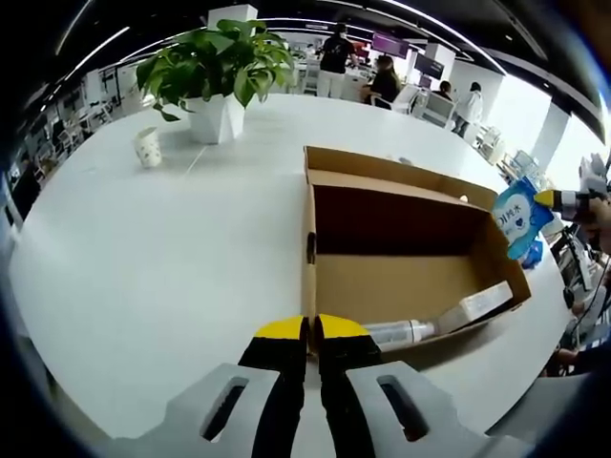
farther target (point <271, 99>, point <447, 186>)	point <271, 99>
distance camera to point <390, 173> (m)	0.353
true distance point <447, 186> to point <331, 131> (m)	0.341
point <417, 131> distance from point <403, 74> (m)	3.699
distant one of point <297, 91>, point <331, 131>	point <297, 91>
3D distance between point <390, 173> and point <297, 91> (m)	3.056
